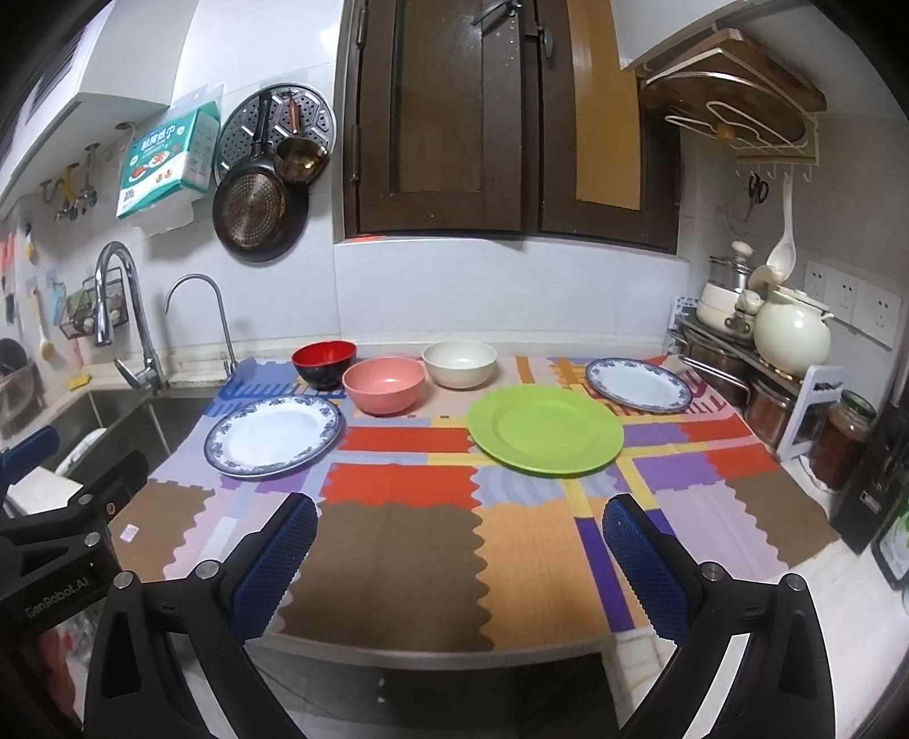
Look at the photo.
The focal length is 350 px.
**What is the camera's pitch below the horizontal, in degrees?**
24

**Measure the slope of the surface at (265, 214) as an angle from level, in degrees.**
87

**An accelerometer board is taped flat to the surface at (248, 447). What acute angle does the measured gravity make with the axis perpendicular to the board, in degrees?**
1

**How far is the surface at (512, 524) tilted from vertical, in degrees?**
90

